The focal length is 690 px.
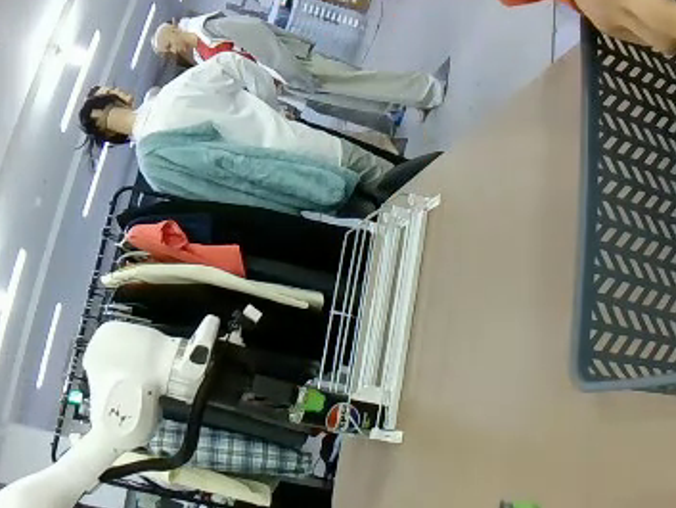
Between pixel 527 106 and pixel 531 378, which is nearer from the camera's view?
pixel 531 378

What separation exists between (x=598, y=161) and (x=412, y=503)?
1.789 feet

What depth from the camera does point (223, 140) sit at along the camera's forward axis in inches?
91.78

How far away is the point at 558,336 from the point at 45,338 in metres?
4.973

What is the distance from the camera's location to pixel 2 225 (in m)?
3.819

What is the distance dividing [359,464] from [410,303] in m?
0.269

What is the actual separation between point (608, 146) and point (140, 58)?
5.589 m

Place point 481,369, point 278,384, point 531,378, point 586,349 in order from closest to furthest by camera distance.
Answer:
1. point 586,349
2. point 531,378
3. point 481,369
4. point 278,384

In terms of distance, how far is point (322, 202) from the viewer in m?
2.395

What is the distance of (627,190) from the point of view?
444 millimetres

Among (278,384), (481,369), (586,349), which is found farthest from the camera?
(278,384)

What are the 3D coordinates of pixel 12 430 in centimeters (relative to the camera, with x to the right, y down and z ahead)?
(-239.0, 126.9, 458.5)

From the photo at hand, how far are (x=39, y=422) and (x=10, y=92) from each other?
2.498 metres

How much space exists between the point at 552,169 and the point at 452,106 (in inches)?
116.58

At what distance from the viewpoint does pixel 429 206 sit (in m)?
1.055

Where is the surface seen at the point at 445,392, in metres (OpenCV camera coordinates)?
(0.134, 0.171, 0.843)

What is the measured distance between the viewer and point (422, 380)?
920 mm

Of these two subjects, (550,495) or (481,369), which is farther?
(481,369)

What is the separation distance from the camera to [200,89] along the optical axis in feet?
7.729

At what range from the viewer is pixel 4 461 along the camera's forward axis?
444.8cm

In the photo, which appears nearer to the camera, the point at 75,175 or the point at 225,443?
the point at 225,443

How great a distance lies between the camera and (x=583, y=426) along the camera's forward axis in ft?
1.848

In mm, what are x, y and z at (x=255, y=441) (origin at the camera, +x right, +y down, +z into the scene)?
(-239, 542, 1947)
